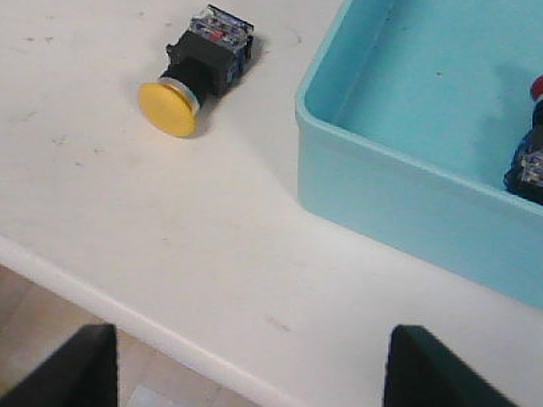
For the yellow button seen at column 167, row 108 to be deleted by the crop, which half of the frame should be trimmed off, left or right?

Left

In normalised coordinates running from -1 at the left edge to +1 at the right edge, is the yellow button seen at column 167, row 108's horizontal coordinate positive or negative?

Negative

